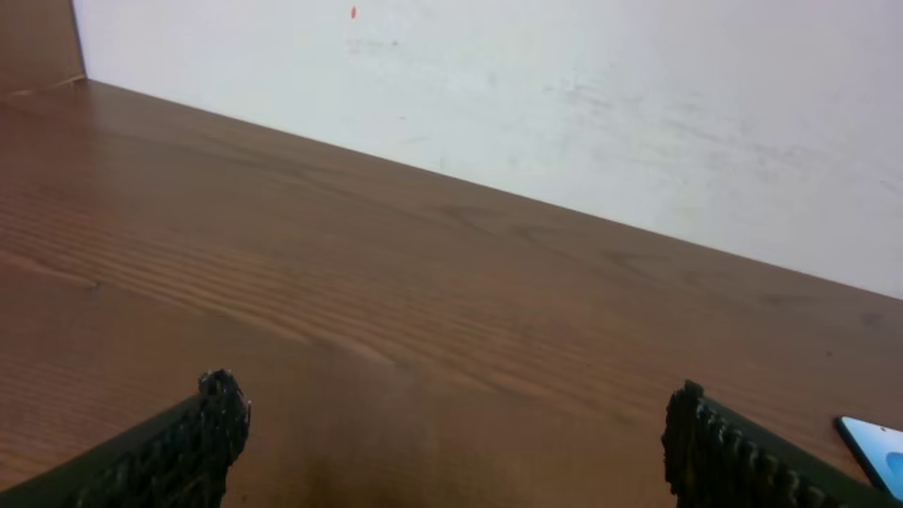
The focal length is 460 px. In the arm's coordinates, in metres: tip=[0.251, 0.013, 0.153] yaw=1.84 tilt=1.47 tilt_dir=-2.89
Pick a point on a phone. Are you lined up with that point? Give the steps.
Phone: pixel (872, 439)
Where the gripper would land if lowered vertically: below the image
Error right in the image: about 0.378 m
Error up in the image: about 0.170 m
Image right, in the arm's axes = (cos(yaw), sin(yaw)) = (cos(1.84), sin(1.84)) = (-0.266, 0.964)
Image up, in the arm's axes = (-sin(yaw), cos(yaw)) = (-0.964, -0.266)
Move = error right * image right + error up * image up = 0.378 * (-0.266, 0.964) + 0.170 * (-0.964, -0.266) = (-0.264, 0.319) m
New position = tip + move = (0.251, 0.013) + (-0.264, 0.319) = (-0.013, 0.332) m
Distance to move = sqrt((-0.264)^2 + 0.319^2) = 0.414 m
Lined up (within 0.02 m)? 0.414 >= 0.02, so no
